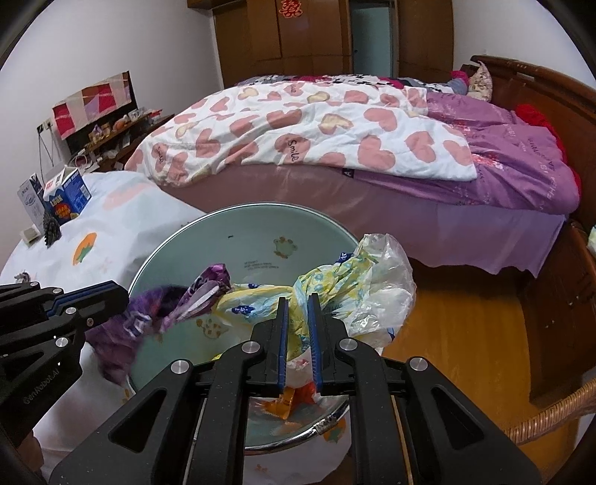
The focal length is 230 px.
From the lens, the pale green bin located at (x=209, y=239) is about 0.244 meters away.
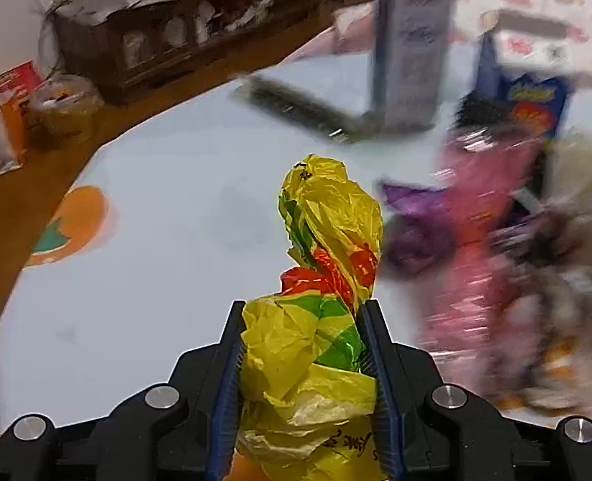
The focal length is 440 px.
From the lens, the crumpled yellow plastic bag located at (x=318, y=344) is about 0.105 meters away.
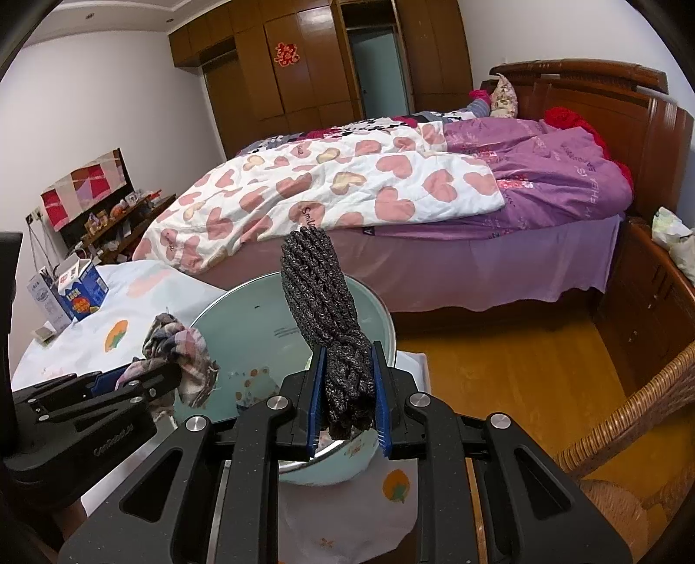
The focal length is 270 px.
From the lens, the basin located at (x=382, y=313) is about 0.226 meters away.
